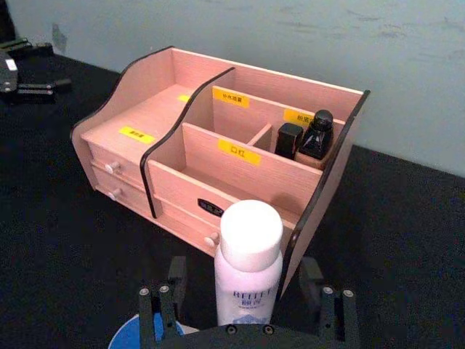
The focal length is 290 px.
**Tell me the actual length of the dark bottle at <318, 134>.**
42 millimeters

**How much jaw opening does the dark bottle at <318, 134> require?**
23 millimeters

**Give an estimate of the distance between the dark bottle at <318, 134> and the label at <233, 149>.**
84 millimeters

